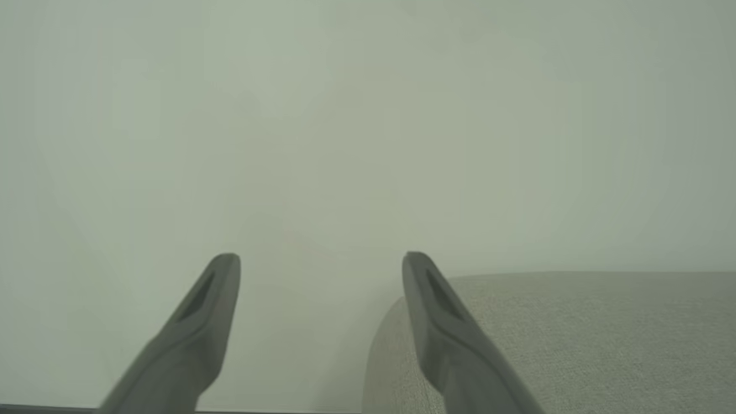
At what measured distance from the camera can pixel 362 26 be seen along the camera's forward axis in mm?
439

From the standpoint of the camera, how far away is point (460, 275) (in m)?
0.52

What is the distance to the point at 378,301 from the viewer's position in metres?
0.54

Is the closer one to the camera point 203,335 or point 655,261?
point 203,335

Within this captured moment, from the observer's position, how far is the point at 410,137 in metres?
0.47

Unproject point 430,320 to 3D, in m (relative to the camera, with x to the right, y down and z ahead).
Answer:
(0.013, 0.024, 0.087)

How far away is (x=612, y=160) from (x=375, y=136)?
262mm

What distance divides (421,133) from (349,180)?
9.5 centimetres

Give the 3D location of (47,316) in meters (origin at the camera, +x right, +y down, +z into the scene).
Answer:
(-0.463, 0.155, 0.543)

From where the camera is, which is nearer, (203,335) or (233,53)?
(203,335)

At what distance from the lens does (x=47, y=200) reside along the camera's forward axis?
0.49 metres

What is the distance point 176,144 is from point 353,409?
447 mm

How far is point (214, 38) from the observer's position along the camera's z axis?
440 millimetres

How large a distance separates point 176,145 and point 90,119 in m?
0.10

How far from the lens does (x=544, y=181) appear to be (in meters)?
0.49

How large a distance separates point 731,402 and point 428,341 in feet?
0.99

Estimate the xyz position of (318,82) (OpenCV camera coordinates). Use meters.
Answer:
(-0.053, -0.131, 0.455)

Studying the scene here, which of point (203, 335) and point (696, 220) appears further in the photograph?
point (696, 220)

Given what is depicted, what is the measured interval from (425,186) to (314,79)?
17.0 centimetres

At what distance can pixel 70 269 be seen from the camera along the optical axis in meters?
0.52

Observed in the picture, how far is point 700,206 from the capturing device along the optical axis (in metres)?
0.50
